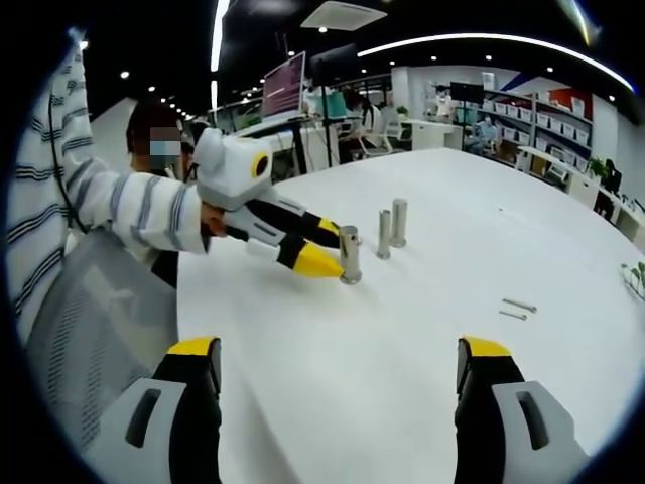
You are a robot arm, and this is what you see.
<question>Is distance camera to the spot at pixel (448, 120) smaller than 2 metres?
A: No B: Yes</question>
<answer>A</answer>
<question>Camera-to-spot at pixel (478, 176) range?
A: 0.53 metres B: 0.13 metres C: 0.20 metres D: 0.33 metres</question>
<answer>A</answer>
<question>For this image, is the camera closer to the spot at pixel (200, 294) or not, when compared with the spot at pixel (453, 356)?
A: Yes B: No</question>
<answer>B</answer>
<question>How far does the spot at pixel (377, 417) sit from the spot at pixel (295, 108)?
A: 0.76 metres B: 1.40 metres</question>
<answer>A</answer>
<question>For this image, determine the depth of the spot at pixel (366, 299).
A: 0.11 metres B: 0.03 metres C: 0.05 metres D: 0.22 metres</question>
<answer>D</answer>
